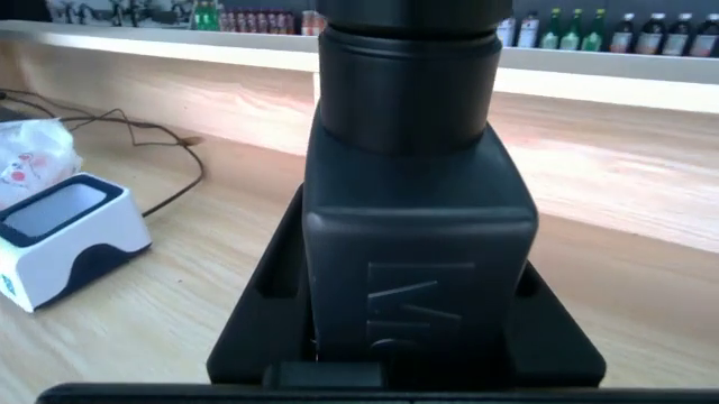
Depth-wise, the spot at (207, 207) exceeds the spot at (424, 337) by 394 mm.
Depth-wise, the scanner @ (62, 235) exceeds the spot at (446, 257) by 249 mm.
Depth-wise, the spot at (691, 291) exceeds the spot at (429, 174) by 243 mm.
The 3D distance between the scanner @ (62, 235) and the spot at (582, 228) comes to 506 mm.
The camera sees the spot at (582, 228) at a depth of 395 mm.
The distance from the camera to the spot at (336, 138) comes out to 74 mm.
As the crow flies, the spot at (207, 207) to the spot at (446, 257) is 454 mm.
